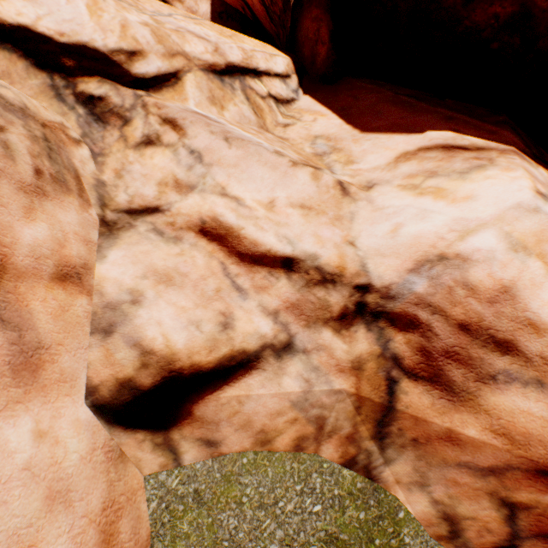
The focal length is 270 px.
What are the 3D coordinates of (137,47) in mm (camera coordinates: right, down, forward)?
(-2825, -4685, 5668)

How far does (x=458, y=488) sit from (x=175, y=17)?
1087 centimetres

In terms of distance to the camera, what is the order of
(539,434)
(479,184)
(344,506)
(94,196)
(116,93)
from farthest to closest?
(116,93) > (94,196) > (479,184) > (344,506) > (539,434)

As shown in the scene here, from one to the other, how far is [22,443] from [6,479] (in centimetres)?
24

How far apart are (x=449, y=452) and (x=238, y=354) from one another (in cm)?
257

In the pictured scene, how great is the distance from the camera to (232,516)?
9.75 ft

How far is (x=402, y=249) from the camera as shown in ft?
12.0

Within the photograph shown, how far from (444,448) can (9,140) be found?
6.38m

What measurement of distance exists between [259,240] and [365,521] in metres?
3.68

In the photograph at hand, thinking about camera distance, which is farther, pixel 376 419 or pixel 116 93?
pixel 116 93

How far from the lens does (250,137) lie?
5.05m

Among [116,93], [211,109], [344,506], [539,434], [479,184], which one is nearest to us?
[539,434]

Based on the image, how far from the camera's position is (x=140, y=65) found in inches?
222

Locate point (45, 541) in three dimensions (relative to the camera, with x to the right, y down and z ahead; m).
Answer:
(-1.78, 2.09, 2.14)

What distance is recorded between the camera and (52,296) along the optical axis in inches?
121

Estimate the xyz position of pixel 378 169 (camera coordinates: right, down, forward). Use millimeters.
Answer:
(1742, -1728, 4551)

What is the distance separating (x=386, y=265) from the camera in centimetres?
367

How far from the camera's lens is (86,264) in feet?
12.1

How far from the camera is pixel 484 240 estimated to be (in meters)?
3.22

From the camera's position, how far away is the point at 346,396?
3264 mm

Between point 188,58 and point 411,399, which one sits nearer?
point 411,399

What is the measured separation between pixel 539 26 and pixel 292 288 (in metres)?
6.56

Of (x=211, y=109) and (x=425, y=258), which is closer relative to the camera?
(x=425, y=258)
